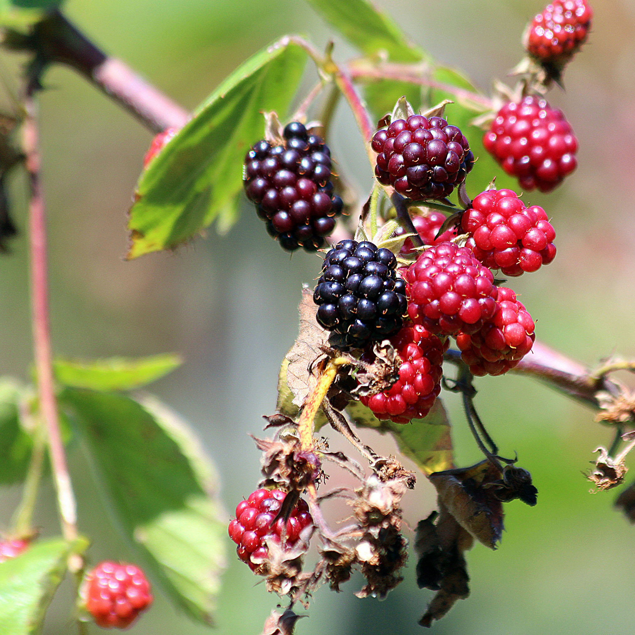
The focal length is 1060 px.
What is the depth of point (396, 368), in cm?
12.9
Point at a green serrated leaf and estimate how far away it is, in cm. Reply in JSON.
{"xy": [156, 491], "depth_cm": 20.4}
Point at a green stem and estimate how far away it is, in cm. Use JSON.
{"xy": [31, 485], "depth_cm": 19.4}
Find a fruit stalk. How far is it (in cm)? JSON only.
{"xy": [44, 324], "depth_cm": 19.1}
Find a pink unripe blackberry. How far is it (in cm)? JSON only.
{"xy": [421, 157], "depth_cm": 13.2}
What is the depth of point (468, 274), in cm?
12.8
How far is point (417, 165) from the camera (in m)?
0.132
